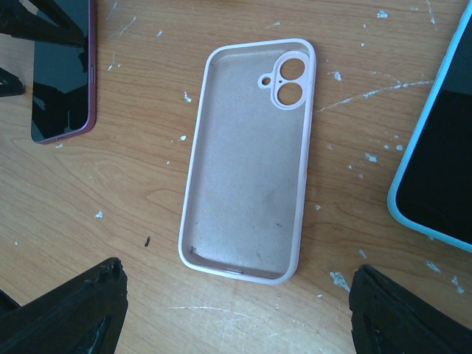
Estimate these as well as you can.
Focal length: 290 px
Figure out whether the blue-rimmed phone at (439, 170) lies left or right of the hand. right
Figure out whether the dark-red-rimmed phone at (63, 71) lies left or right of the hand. left
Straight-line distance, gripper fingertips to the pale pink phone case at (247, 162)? ~101 millimetres
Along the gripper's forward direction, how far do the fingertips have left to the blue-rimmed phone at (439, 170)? ~59 millimetres
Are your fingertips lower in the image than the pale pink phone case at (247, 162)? yes
